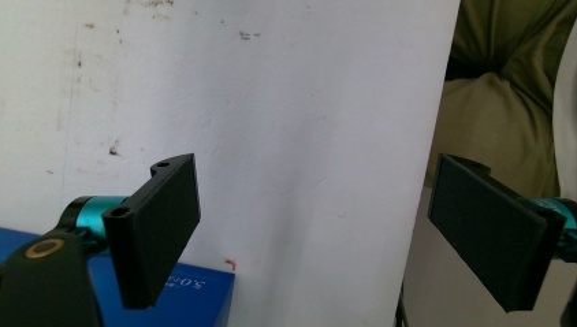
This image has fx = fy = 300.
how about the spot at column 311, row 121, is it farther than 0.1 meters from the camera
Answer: yes
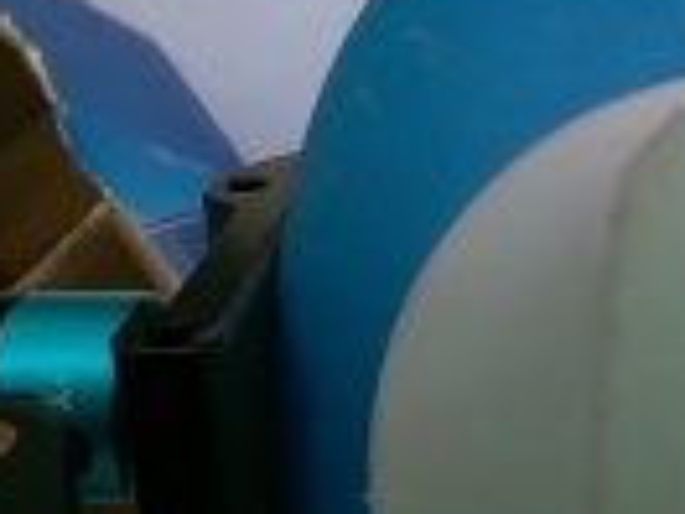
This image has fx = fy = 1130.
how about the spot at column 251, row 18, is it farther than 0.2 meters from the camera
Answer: yes
